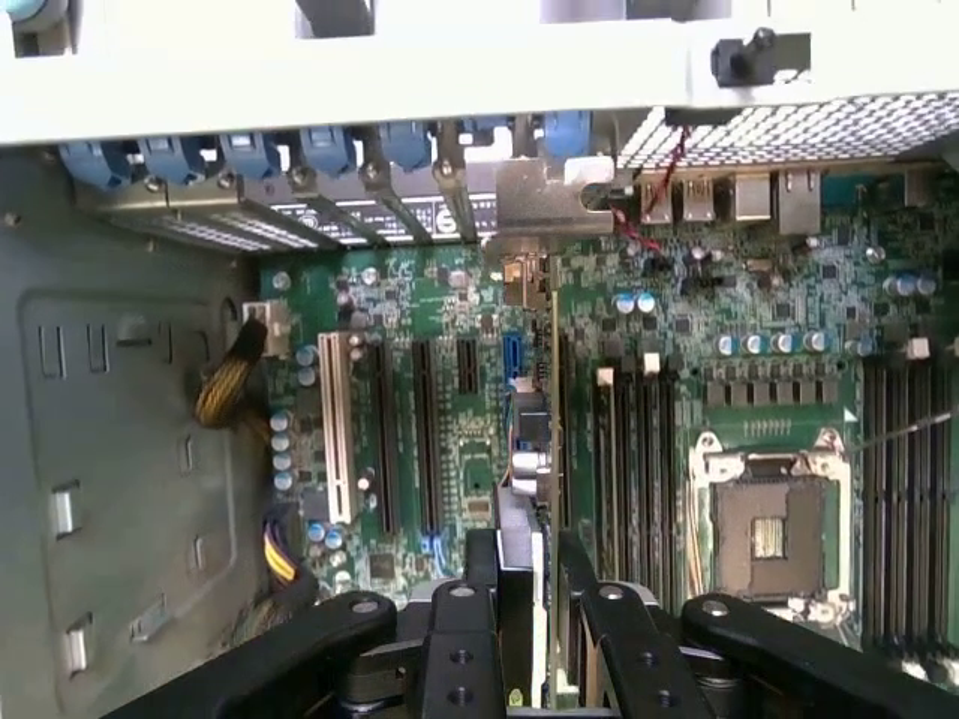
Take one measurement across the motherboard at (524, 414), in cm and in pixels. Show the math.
Actual span ~ 30.4 cm
Edges: (273, 414), (941, 414)
Span in the image = 941 - 273 = 668 px
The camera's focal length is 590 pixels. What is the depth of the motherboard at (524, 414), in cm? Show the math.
Depth = focal length * actual span / span in the image = 590 * 30.4 / 668 = 26.9 cm
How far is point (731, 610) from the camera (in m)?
0.10
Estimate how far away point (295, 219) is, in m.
0.20
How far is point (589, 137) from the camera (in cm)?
14.8
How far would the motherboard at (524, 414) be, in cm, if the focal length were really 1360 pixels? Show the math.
Depth = focal length * actual span / span in the image = 1360 * 30.4 / 668 = 61.9 cm
